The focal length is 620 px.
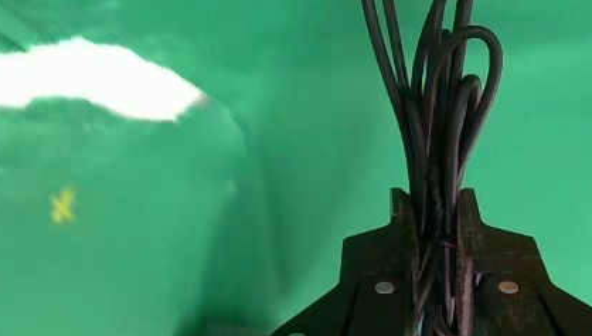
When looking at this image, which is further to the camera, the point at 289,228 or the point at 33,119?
the point at 289,228

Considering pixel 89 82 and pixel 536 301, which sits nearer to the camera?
pixel 536 301

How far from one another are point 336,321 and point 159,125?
0.712 feet

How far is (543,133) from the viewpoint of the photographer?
35.6cm

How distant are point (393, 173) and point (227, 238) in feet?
0.31

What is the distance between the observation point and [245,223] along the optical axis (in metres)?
0.33

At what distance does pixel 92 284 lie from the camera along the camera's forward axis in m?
0.31

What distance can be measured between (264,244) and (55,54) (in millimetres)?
131

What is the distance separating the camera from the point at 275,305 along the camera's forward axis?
1.109ft

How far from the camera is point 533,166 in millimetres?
359

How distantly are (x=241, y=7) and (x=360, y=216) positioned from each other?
12.4cm

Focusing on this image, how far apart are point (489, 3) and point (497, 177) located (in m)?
0.10

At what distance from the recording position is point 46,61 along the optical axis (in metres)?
0.29

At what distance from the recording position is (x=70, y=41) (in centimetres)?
29.1

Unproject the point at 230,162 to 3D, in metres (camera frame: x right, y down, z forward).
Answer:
(-0.031, -0.002, 0.317)

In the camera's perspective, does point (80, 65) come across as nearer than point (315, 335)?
No

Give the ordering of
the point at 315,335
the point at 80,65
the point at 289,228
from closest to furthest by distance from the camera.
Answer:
the point at 315,335, the point at 80,65, the point at 289,228

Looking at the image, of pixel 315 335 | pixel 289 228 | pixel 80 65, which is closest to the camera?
pixel 315 335

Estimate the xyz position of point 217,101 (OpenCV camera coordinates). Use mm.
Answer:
(-36, -32, 310)

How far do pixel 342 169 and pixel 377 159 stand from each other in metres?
0.02

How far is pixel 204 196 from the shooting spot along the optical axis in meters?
0.32

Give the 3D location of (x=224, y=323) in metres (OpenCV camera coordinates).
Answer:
(-0.037, 0.083, 0.333)

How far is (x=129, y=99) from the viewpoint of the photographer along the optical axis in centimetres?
30.1
